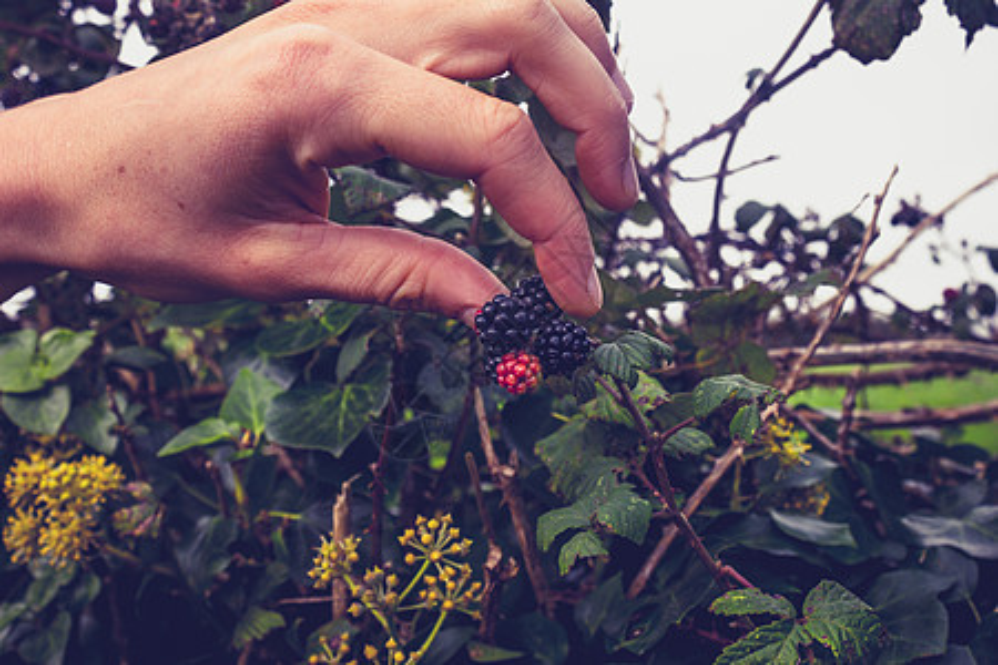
Quick one: is the berry cluster @ (528, 338) under 12 mm wide?
No
What distance is there between the thorny stem @ (668, 486) and the green leaf @ (327, 413)? No need to be exact.
Going straight from the thorny stem @ (668, 486) to the green leaf @ (327, 413) covers 121 mm.
Edge to edge, how wide is the blackberry @ (504, 324)? No need to be exact.
Edge to edge, the blackberry @ (504, 324) spans 15 mm.
which one is more distant the blackberry @ (504, 324) or the green leaf @ (327, 413)
Looking at the blackberry @ (504, 324) and the green leaf @ (327, 413), the one further back is the green leaf.
